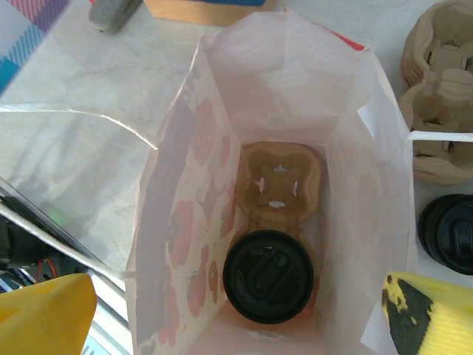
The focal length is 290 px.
If objects were handed over in order from the top of the image to the bottom, which of the brown cardboard carrier or the takeout coffee would be handed over first?

The brown cardboard carrier.

Of the statements the takeout coffee is nearer or the brown cardboard carrier is nearer, regarding closeness to the lens, which one is an error?

The brown cardboard carrier is nearer.

With fake shallow focus locked on the nearest part of the scene, which of the brown cardboard carrier or the takeout coffee would look softer?

The brown cardboard carrier.

